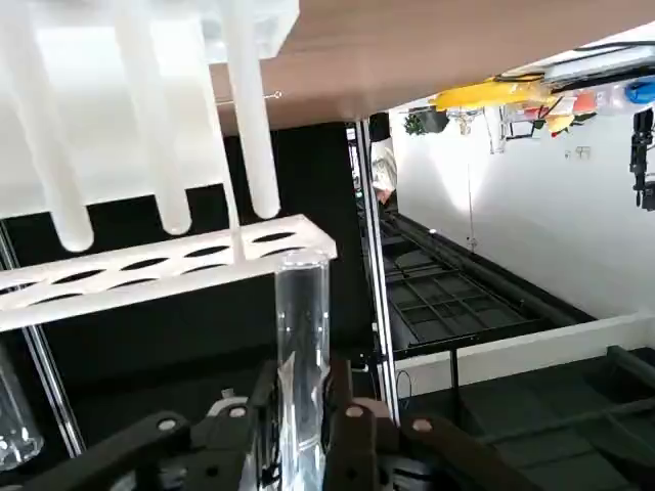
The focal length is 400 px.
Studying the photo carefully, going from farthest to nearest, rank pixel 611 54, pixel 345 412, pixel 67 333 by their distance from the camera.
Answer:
pixel 67 333
pixel 611 54
pixel 345 412

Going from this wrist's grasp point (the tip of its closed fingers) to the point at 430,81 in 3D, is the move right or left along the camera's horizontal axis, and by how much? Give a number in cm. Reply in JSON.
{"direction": "right", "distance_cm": 13.1}

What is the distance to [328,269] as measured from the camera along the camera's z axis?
0.454 feet

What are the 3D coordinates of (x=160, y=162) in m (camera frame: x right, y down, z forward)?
(-0.052, -0.028, 0.123)

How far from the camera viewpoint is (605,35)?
32.9 cm

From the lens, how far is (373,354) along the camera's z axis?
1.446m

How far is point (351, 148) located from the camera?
1306 millimetres

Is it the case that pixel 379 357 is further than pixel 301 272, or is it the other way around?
pixel 379 357

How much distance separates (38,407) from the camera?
1.311m

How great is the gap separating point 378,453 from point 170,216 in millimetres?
92

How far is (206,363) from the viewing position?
141.0cm

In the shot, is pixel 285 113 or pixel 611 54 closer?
pixel 611 54

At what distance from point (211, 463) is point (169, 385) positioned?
4.907 ft

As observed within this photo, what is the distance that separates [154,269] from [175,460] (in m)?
0.095

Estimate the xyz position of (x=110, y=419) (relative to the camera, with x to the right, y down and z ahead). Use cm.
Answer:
(-77.5, 59.8, 139.2)

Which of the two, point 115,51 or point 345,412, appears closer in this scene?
point 345,412

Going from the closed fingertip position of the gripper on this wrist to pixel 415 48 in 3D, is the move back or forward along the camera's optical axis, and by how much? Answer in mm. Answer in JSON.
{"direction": "forward", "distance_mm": 115}

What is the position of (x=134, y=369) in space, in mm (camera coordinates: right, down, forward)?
(-676, 412, 1370)

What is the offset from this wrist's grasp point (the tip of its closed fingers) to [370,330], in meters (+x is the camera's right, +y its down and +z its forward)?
(0.160, 0.241, 1.297)

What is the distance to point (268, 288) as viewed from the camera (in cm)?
138.1

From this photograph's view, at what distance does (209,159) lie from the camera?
156mm

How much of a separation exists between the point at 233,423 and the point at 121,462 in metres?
0.026

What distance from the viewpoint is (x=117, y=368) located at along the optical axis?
4.455ft

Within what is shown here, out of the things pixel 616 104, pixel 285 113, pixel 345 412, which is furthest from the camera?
pixel 616 104

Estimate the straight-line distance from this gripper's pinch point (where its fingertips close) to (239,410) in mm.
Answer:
50

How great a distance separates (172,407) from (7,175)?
1.482 m

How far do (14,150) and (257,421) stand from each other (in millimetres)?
128
